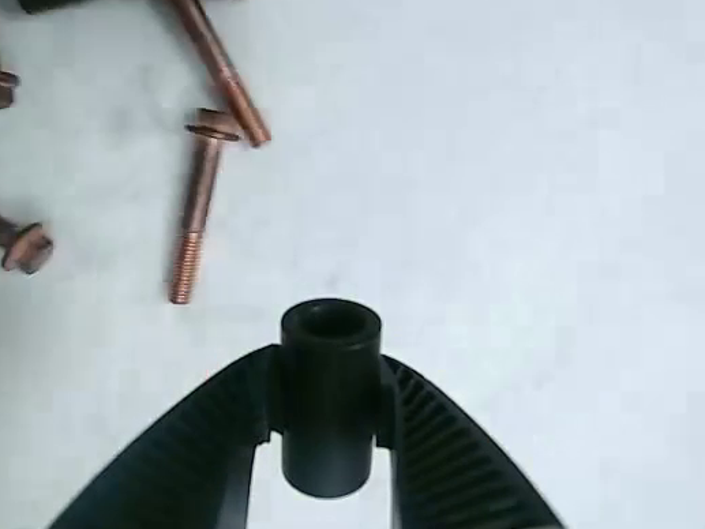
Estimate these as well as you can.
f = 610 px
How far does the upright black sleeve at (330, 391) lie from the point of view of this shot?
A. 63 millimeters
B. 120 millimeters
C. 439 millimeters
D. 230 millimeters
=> B.
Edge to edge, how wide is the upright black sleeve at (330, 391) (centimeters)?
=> 2.1 centimeters.
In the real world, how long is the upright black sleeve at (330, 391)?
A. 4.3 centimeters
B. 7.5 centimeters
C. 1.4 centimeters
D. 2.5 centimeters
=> A.
